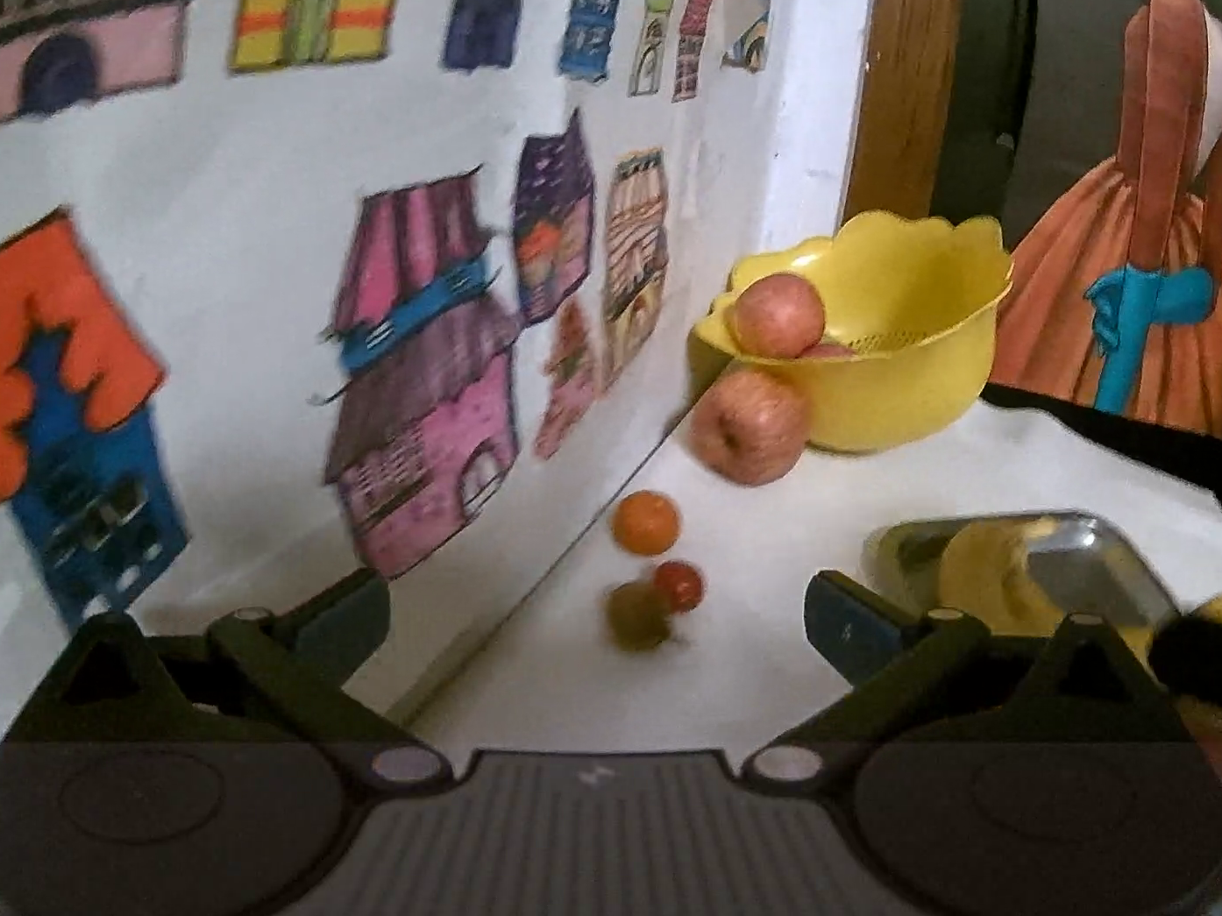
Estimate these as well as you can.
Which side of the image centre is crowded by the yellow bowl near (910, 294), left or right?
Right.
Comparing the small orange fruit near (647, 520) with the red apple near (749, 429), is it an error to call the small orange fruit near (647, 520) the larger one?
Yes.
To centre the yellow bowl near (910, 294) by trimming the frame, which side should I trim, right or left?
Left.
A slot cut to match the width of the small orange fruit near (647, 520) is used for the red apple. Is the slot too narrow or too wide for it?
Too narrow.
